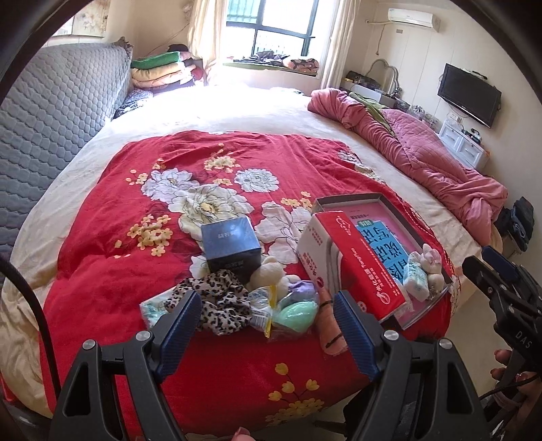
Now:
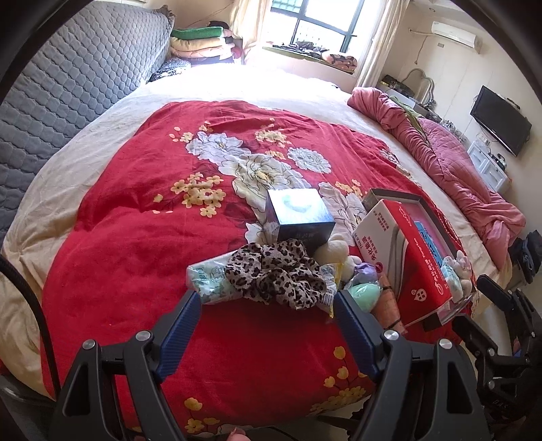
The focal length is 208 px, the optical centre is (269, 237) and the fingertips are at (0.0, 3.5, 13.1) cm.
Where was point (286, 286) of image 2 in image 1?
[209, 316]
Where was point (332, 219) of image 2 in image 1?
[262, 243]
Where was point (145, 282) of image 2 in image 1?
[112, 318]
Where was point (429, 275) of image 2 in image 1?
[368, 286]
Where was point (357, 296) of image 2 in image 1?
[286, 317]
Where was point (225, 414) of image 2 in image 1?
[184, 423]
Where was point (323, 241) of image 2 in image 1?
[257, 265]
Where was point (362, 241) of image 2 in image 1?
[303, 257]
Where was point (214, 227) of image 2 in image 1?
[163, 265]
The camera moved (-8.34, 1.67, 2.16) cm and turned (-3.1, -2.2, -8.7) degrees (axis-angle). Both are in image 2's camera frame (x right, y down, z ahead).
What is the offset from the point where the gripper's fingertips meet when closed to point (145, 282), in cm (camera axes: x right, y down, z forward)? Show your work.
In image 1: (112, 318)
Lens distortion: too large to triangulate
Depth by eye ≈ 21.3 cm
Right of the camera ≈ -14.7 cm
Down from the camera ≈ 5.3 cm
Offset = (right, down, depth) − fingertips = (-14.7, 5.3, 21.3) − (0.0, 3.5, 13.1) = (-14.7, 1.8, 8.2) cm
Between the fingers? no
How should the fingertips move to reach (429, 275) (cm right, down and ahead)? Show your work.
In image 1: (368, 286)
Lens distortion: too large to triangulate
Depth by eye ≈ 20.4 cm
Right of the camera ≈ 20.4 cm
Down from the camera ≈ 4.9 cm
Offset = (right, down, depth) − fingertips = (20.4, 4.9, 20.4) − (0.0, 3.5, 13.1) = (20.4, 1.4, 7.3) cm
Between the fingers? no
